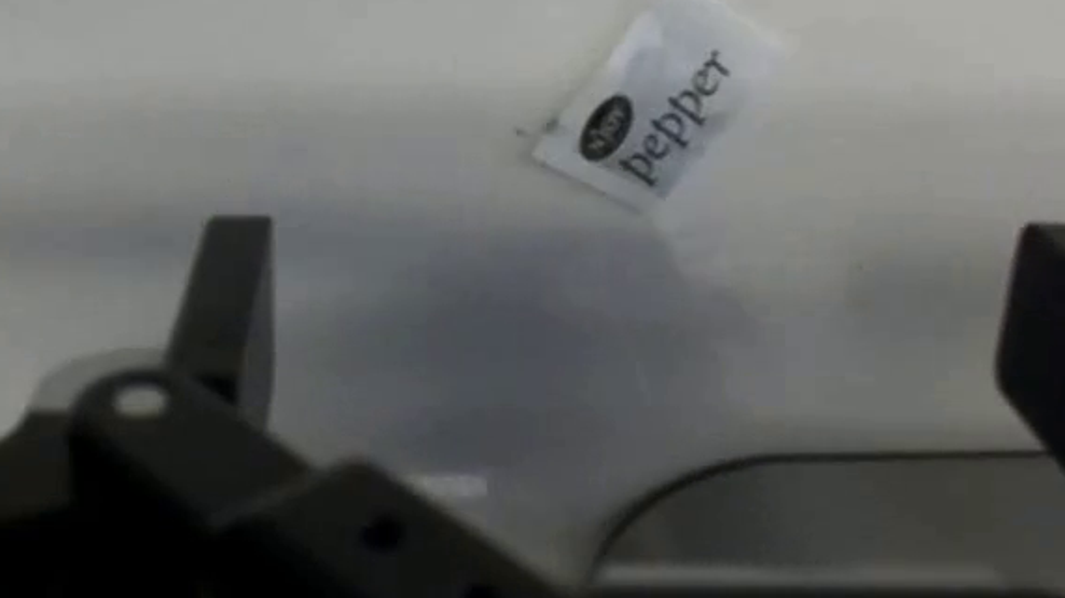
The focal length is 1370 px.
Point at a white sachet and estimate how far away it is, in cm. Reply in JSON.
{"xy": [668, 97], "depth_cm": 22.5}
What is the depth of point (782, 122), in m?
0.230
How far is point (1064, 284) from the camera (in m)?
0.146
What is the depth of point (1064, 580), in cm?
26.9
